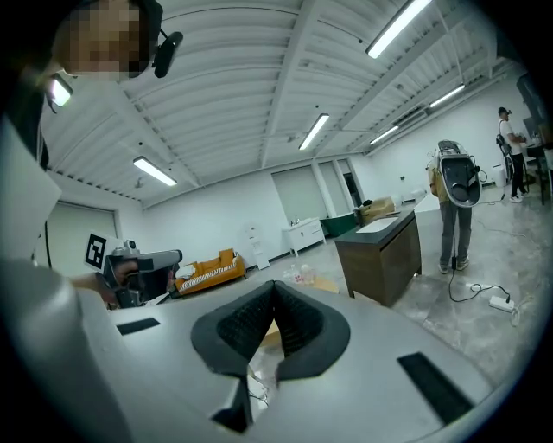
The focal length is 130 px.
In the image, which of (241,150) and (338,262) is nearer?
(338,262)

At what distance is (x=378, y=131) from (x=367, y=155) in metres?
1.77

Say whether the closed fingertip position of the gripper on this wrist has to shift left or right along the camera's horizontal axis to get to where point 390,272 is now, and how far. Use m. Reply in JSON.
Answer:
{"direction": "right", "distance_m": 0.881}

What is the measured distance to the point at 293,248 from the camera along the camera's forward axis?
3.47 m

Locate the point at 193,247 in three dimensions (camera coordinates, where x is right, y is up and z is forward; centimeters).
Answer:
(-230.0, -85.4, 322.4)

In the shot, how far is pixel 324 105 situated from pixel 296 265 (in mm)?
3417

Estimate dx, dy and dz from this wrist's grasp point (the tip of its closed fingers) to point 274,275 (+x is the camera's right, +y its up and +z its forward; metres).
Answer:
(-0.042, -1.209, 2.567)

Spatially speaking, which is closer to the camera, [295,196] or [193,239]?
[193,239]

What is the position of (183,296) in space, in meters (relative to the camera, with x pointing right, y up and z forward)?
(-2.249, -1.915, 2.468)

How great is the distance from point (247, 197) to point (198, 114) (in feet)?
8.08

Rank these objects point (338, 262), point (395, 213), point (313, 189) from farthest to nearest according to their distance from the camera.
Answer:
point (313, 189)
point (338, 262)
point (395, 213)

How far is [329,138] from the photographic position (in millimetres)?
3290

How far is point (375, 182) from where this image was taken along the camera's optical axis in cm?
480.4

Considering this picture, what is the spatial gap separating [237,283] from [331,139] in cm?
451.8

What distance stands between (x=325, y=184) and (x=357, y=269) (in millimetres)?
3884

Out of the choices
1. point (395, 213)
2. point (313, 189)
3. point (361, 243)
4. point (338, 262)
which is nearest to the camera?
point (361, 243)

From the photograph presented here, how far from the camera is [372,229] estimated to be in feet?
3.36

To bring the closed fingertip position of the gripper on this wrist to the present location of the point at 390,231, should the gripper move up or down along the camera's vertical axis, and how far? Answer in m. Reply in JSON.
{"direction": "down", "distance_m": 0.056}

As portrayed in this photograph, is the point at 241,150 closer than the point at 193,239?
Yes

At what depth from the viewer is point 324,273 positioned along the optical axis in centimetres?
202.2

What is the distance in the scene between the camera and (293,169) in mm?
4309

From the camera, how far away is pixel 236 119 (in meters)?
1.84

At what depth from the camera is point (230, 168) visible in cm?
342.9

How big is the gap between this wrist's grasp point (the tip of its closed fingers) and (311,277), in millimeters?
1172

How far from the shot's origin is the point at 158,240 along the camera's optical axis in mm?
3003

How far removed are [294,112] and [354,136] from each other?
9.501 feet

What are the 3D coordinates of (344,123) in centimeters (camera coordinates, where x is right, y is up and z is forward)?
(167.6, 232.4, 259.6)
